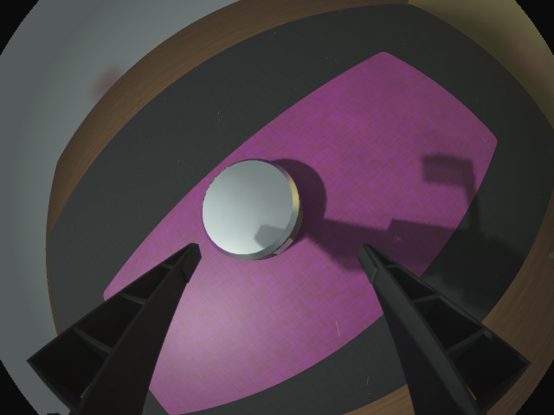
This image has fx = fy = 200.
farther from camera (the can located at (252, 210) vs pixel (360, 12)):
pixel (360, 12)
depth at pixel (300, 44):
252 millimeters
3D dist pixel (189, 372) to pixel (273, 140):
282 millimeters
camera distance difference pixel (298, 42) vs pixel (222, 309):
88 millimeters
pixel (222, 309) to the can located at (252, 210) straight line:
103 millimeters
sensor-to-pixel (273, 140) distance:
202 millimeters
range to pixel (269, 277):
166 millimeters
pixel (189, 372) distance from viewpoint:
153 millimeters
